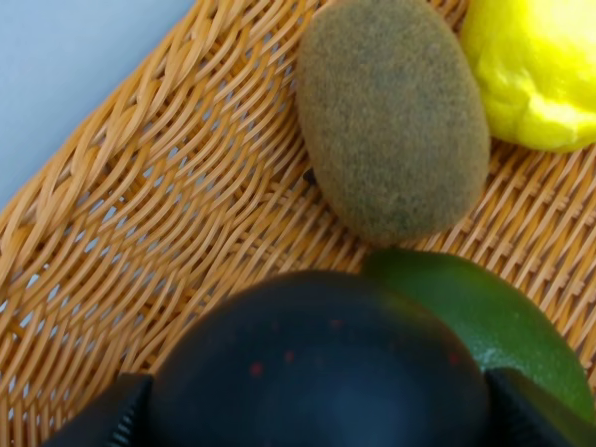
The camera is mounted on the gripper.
**left or right for the brown kiwi
1) left
2) right**
2) right

**Going 50 millimeters along the direction the fingers point: short of the yellow lemon still?
1) No
2) Yes**
2) Yes

**How far does the light orange basket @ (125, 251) sit from the gripper fingertips?
1) 85 millimeters
2) 128 millimeters**
1) 85 millimeters

**Which way should you move, and how far in each direction, so you point directly at the yellow lemon?
1) left: 66 millimeters, down: 53 millimeters
2) right: 66 millimeters, down: 53 millimeters
3) right: 66 millimeters, up: 53 millimeters
4) left: 66 millimeters, up: 53 millimeters**
3) right: 66 millimeters, up: 53 millimeters

**quick check: the green lime left or right of the tool tip
1) right
2) left**
1) right

**From the fingertips, how far forward (along the gripper axis) is the green lime? Roughly is fine.**
21 millimeters

